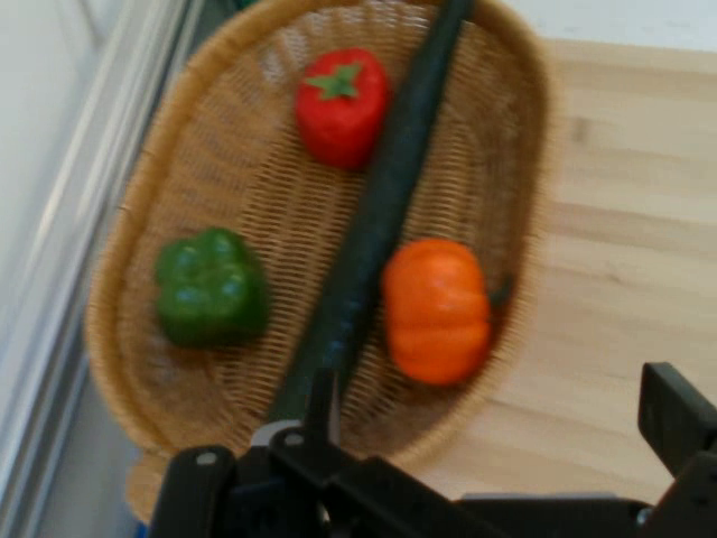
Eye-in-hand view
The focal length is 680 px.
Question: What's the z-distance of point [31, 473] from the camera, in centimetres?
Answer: 52.5

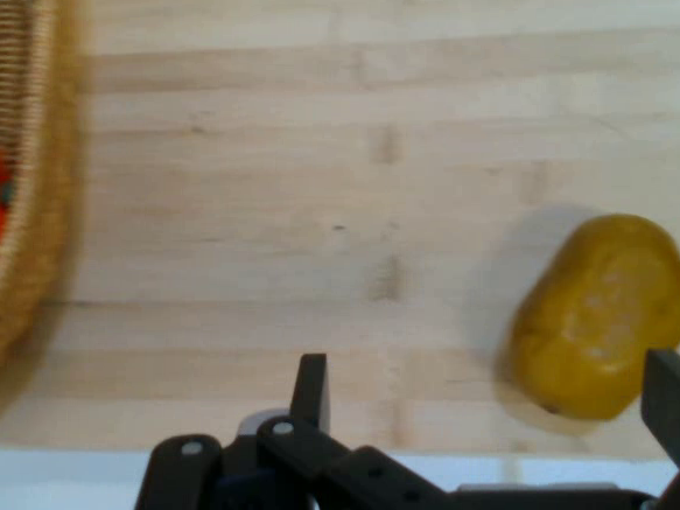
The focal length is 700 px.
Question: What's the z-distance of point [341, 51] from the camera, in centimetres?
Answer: 38.6

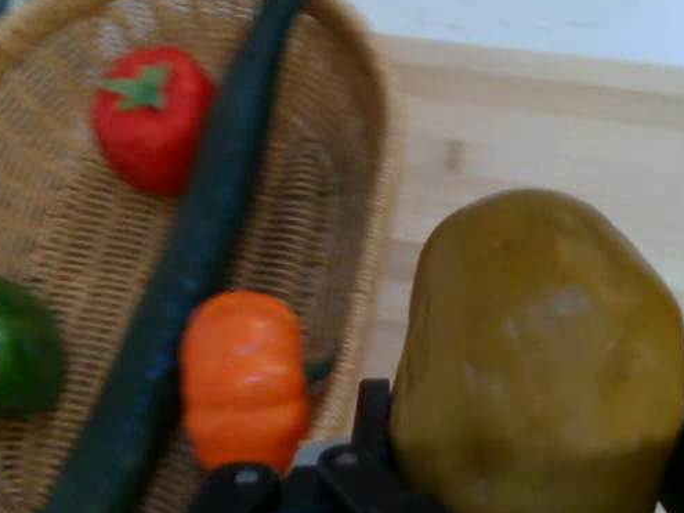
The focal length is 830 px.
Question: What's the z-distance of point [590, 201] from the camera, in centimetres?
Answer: 44.6

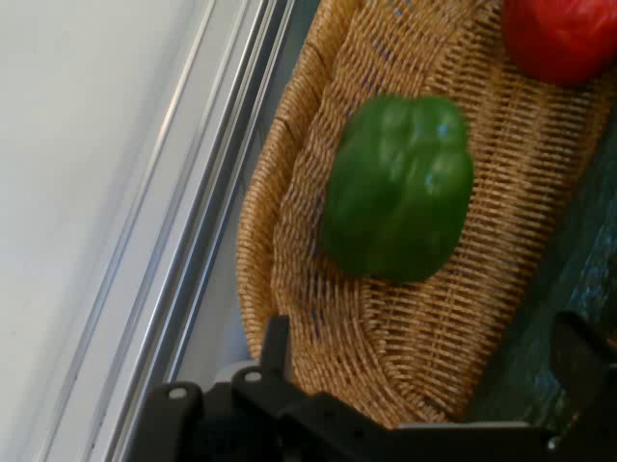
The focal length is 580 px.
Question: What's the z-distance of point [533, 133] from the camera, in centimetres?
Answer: 32.2

